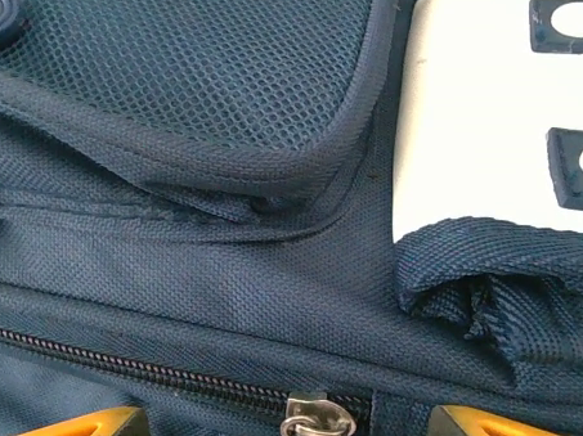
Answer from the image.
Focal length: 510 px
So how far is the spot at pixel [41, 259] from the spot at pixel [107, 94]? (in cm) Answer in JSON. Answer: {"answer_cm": 4.2}
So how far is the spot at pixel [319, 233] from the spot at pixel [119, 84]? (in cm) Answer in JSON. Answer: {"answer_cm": 5.8}
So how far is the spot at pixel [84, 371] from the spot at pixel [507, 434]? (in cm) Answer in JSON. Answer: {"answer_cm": 9.5}
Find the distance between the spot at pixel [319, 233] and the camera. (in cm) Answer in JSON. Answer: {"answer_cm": 11.3}
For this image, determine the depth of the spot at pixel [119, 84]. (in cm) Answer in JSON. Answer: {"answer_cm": 11.9}
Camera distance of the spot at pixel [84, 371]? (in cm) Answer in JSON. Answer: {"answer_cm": 12.0}
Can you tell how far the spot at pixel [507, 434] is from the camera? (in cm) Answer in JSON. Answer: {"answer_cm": 7.8}
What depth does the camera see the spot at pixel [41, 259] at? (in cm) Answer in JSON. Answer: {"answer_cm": 11.9}
